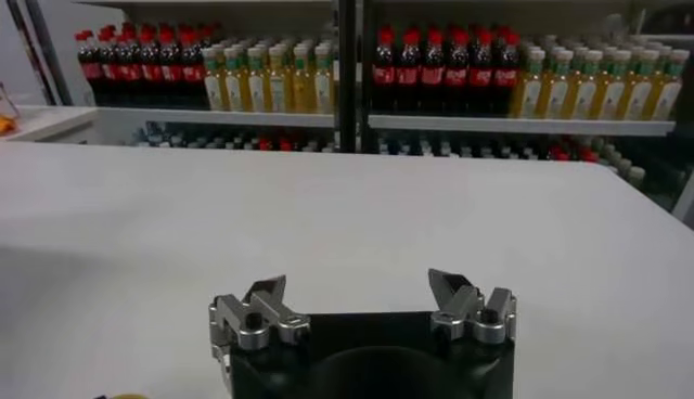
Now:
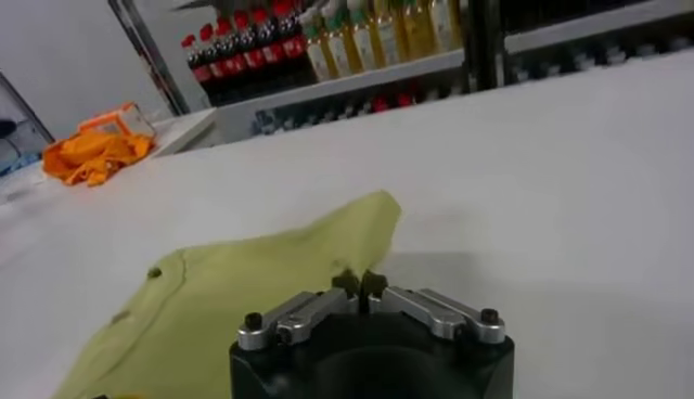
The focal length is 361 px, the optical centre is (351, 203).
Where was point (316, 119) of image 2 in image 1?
[205, 142]
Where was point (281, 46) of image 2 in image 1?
[181, 69]
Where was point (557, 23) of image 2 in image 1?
[405, 115]
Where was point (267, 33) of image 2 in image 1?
[169, 53]
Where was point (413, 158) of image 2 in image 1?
[244, 190]
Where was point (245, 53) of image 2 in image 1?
[143, 65]
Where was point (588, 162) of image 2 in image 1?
[347, 213]
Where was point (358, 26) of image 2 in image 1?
[254, 72]
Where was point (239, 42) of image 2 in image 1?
[139, 53]
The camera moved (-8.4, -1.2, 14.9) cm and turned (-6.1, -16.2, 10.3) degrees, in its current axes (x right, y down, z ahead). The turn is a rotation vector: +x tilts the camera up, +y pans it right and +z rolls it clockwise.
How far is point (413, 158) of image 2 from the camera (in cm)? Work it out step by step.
Same point in image 1: (244, 190)
Lens distortion: small
Without the rotation = (244, 190) rotated by (6.1, 16.2, -10.3) degrees = (344, 162)
Disparity in x = 344 - 413 = -69 px
Pixels from centre = 344 - 351 = -7 px
Depth = (focal length · move right - pixels from centre · move ahead) / disparity = (361 · (-8.4) - (-7) · 14.9) / (-69) = (-3032.4 - (-104.3)) / (-69) = -2928.1 / (-69) = 42.4 cm
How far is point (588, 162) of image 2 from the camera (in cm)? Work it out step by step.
Same point in image 1: (347, 213)
Lens distortion: small
Without the rotation = (347, 213) rotated by (6.1, 16.2, -10.3) degrees = (450, 165)
Disparity in x = 450 - 588 = -138 px
Pixels from centre = 450 - 351 = 99 px
Depth = (focal length · move right - pixels from centre · move ahead) / disparity = (361 · (-8.4) - 99 · 14.9) / (-138) = (-3032.4 - 1475.1) / (-138) = -4507.5 / (-138) = 32.7 cm
